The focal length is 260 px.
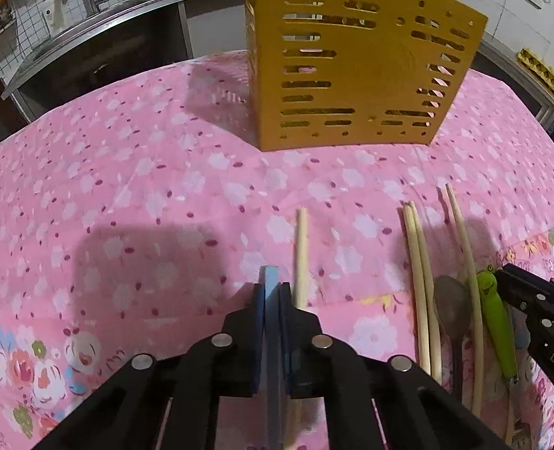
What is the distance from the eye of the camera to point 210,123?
0.611ft

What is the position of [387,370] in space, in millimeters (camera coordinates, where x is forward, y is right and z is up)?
(58, 31, -40)

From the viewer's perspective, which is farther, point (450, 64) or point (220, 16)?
point (220, 16)

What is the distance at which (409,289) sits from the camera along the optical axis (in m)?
0.13

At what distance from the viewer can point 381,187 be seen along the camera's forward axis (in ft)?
0.53

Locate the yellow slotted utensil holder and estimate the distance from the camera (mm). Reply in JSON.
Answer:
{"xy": [354, 63], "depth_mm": 121}

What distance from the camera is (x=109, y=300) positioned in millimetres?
120

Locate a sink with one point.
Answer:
(96,20)

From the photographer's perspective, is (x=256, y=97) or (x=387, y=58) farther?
(x=256, y=97)

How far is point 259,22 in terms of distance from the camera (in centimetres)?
9.4

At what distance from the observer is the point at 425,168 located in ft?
0.57

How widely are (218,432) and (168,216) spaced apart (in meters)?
0.12

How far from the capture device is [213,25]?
70.9 cm

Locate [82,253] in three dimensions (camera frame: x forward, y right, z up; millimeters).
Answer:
(132, -127, -18)

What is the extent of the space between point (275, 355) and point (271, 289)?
3.2 cm

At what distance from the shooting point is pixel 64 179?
0.16 meters

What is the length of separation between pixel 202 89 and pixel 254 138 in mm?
91

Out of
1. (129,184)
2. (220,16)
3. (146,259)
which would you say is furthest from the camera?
(220,16)

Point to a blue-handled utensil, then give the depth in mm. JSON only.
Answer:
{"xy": [272, 338], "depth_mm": 112}

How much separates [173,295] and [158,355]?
0.111ft
